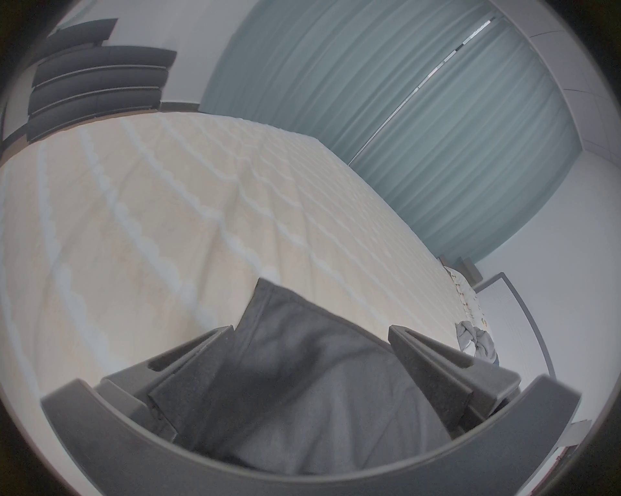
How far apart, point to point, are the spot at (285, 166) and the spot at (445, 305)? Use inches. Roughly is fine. Roughly 32 inches in a straight line.
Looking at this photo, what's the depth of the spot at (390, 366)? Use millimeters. I'd say 186 millimeters.
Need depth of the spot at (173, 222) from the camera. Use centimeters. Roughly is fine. 14 centimeters from the camera.
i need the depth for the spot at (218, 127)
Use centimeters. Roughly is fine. 32 centimeters or so.
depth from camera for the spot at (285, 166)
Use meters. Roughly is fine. About 0.40 meters from the camera.
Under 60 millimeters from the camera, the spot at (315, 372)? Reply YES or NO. NO
